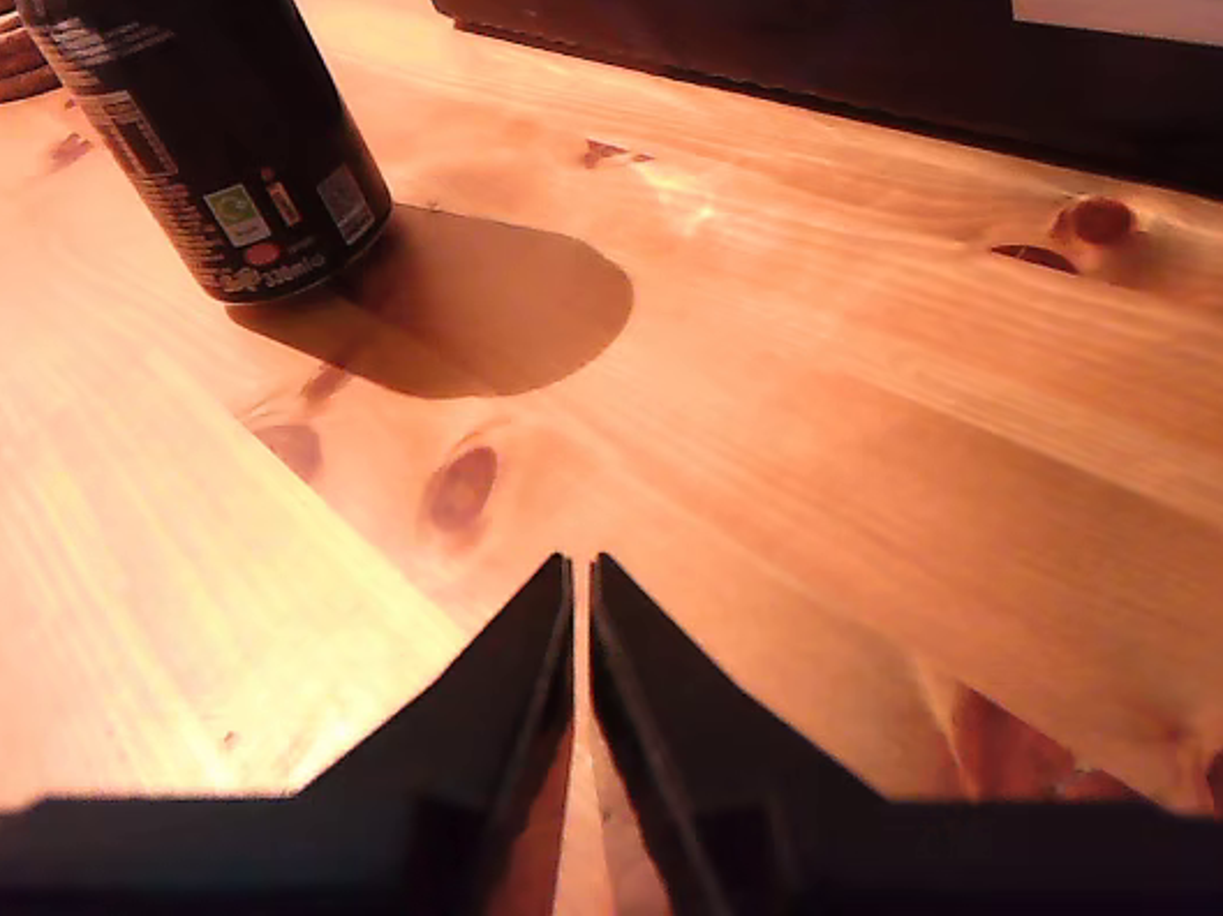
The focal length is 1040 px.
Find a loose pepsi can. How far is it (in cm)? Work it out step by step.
Pixel: (202, 82)
Edges: (104, 144), (307, 29)
Size in the image = sqrt((307 - 104)**2 + (144 - 29)**2) = 233 px
Real size ~ 6.3 cm
Depth = focal length * real size / size in the image = 1040 * 6.3 / 233 = 28.1 cm
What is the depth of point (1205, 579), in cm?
15.9
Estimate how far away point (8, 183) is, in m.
0.48
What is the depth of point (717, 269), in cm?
25.9
